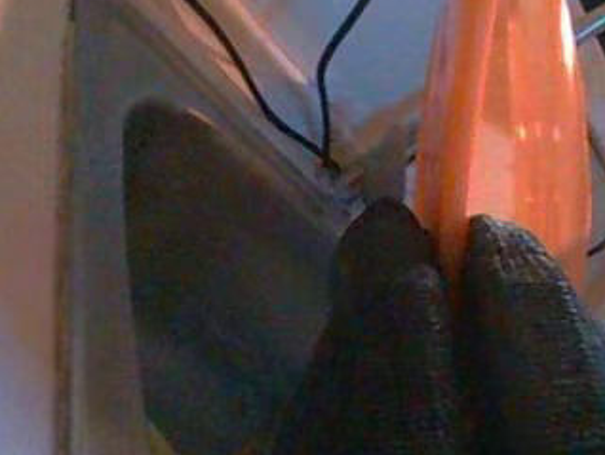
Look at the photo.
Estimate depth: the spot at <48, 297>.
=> That's 222 mm.
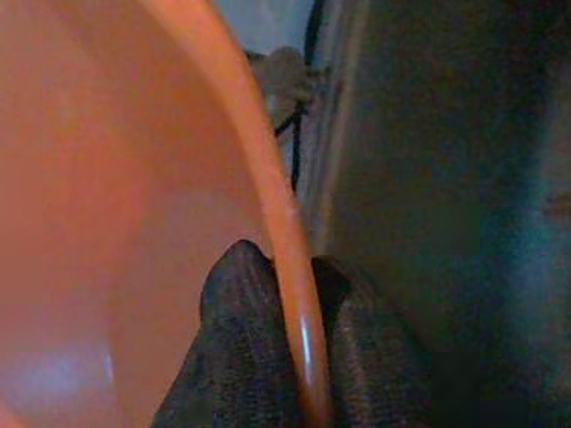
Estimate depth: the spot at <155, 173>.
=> That's 157 mm.
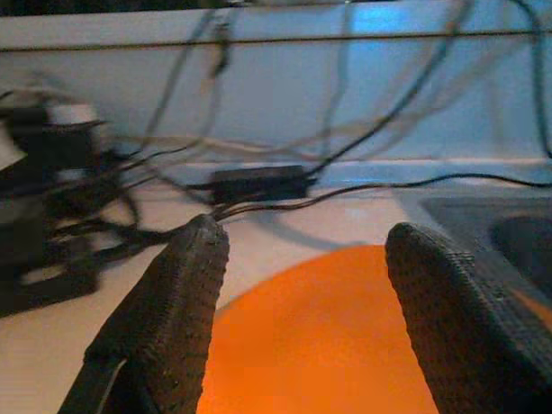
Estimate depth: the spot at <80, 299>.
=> That's 291 mm.
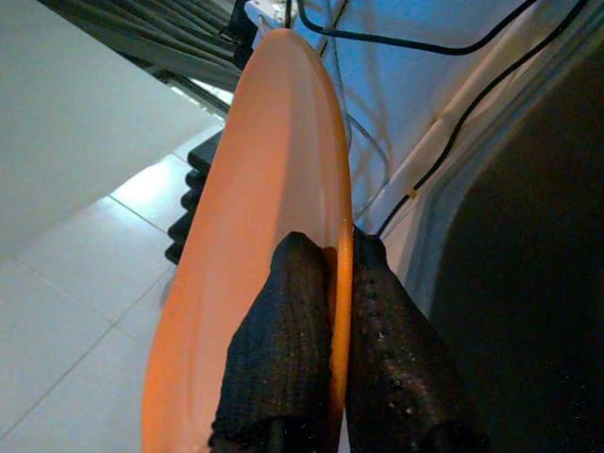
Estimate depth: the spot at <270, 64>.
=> That's 179 mm.
